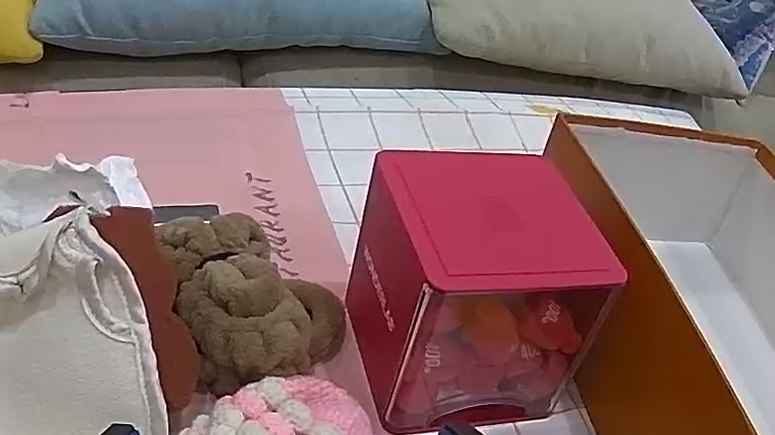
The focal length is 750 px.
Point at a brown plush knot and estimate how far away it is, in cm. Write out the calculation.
Location: (248, 322)
Endpoints: (228, 258), (261, 377)
Size in the image = √((261 - 228)² + (377 - 258)²) = 123 px
Actual size ≈ 7.3 cm
Distance from the camera = focal length × actual size / size in the image = 750 × 7.3 / 123 = 44.5 cm
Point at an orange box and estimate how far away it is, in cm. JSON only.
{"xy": [752, 331], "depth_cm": 52.0}
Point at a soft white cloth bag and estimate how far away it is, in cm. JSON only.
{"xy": [33, 326], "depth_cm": 36.1}
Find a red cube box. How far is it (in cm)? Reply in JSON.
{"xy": [481, 291], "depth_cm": 35.1}
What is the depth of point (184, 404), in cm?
39.2
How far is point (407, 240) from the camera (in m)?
0.376
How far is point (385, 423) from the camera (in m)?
0.424
